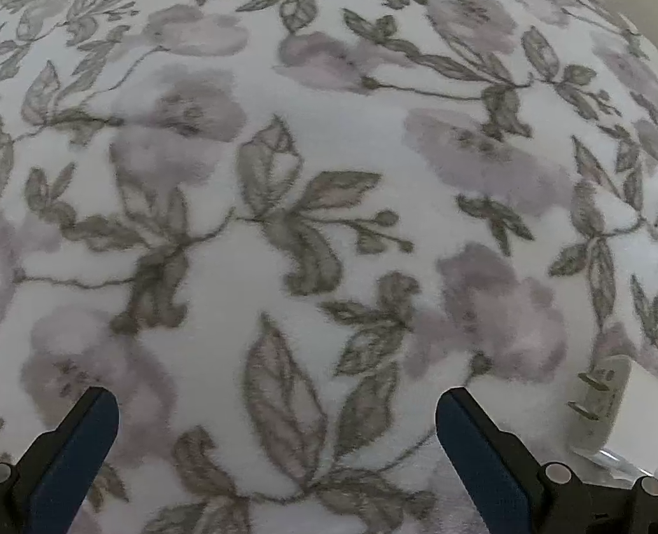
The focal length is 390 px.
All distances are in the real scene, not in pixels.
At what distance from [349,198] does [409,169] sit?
0.095ft

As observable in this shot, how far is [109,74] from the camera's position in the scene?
0.545 ft

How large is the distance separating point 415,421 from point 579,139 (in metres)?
0.17

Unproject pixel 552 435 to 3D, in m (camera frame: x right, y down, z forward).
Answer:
(0.094, 0.067, 0.131)

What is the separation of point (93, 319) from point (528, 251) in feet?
0.59

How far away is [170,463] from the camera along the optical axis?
120 millimetres

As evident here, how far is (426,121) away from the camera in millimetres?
148

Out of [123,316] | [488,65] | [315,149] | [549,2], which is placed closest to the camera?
[123,316]

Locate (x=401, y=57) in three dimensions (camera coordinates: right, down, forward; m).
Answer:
(0.040, -0.106, 0.177)

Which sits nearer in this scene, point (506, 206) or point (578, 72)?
point (506, 206)

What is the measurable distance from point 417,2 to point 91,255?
0.733 ft

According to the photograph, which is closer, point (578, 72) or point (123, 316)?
point (123, 316)

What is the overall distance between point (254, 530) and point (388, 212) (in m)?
0.13

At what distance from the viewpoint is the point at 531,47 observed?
0.621ft

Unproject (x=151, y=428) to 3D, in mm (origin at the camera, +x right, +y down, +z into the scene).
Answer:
(-64, 59, 123)

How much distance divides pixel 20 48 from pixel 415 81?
0.26 metres

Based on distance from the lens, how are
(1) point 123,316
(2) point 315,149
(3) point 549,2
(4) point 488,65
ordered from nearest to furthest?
(1) point 123,316 → (2) point 315,149 → (4) point 488,65 → (3) point 549,2

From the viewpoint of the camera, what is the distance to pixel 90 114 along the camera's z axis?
0.519ft

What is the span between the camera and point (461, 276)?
0.480 feet

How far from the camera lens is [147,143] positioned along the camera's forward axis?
0.506 ft

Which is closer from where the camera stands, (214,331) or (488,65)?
(214,331)

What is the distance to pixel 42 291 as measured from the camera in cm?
13.4

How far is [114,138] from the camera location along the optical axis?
15.5cm
